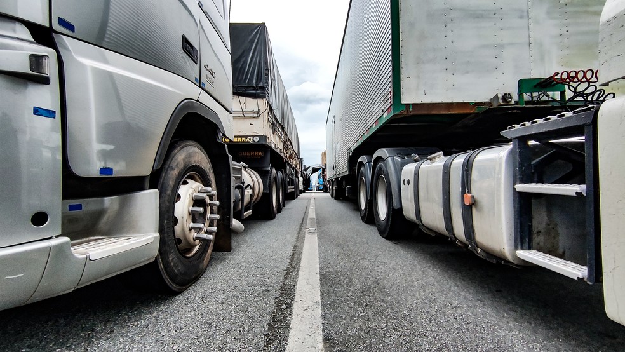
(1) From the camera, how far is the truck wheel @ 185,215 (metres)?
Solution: Approximately 2.07 m.
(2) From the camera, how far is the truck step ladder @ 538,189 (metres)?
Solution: The camera is 1.52 m from the truck step ladder @ 538,189.
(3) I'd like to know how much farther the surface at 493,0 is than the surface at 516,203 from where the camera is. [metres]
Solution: By about 1.22 m.
